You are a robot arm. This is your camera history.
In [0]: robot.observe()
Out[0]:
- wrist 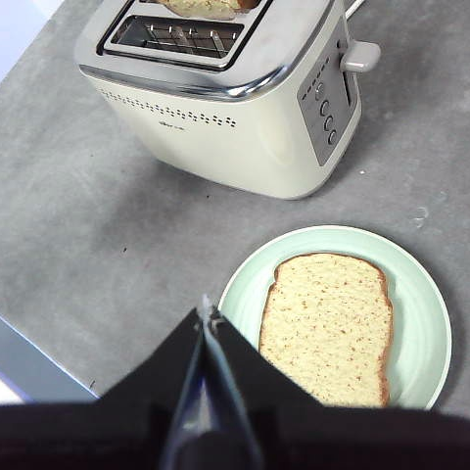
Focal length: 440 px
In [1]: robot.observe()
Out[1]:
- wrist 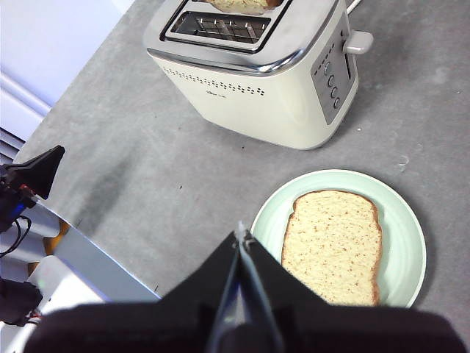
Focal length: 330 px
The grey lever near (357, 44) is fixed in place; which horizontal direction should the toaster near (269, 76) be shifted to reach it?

Right.

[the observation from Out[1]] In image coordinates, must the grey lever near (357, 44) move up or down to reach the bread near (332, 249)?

Down.

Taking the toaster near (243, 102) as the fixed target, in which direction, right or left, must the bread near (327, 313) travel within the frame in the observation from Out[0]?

Left.

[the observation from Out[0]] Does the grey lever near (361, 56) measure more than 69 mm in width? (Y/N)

N.

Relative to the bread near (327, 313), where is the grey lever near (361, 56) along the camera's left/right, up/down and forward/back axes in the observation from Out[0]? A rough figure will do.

22 mm right / 220 mm up / 22 mm back.

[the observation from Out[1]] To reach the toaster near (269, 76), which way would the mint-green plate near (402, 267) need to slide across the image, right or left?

Left.

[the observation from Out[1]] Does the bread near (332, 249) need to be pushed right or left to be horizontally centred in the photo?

Left.

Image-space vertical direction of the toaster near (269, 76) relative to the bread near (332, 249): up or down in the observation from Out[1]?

Up.

